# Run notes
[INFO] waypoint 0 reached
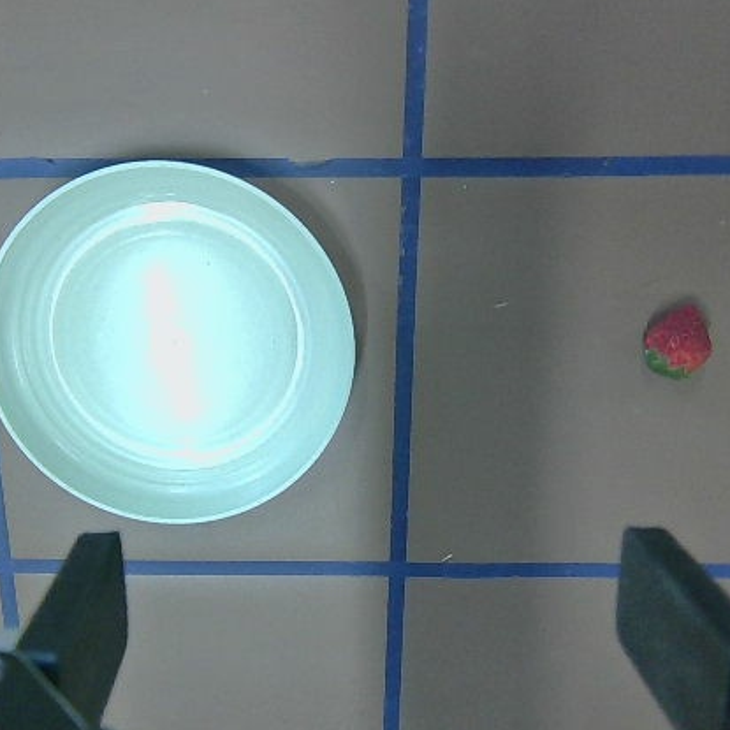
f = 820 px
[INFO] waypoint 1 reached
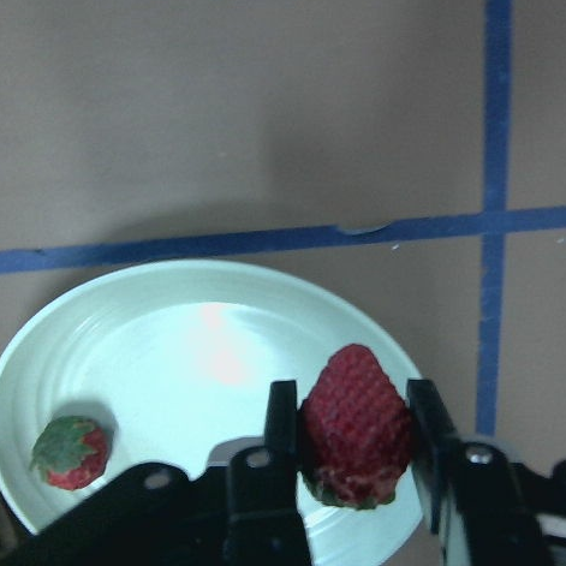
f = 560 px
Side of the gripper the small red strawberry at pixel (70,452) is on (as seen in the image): left
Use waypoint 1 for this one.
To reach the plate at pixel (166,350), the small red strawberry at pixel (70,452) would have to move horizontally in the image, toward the right.
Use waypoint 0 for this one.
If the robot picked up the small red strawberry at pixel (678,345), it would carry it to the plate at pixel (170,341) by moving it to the left in the frame.
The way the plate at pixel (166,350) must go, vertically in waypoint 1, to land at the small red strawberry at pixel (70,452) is down.
